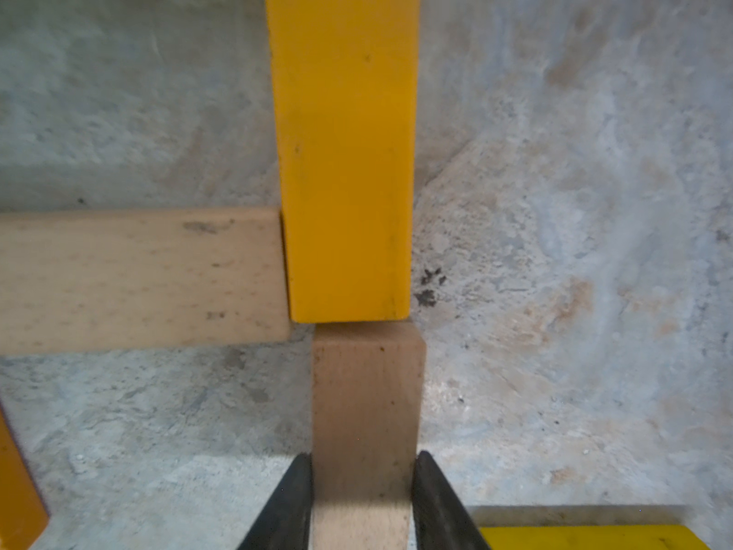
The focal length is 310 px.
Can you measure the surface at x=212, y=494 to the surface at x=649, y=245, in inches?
Roughly 6.1 inches.
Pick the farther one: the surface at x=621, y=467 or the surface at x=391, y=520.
The surface at x=621, y=467.
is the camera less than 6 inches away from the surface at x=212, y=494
Yes.
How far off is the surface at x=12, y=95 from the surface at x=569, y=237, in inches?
Roughly 5.6 inches.
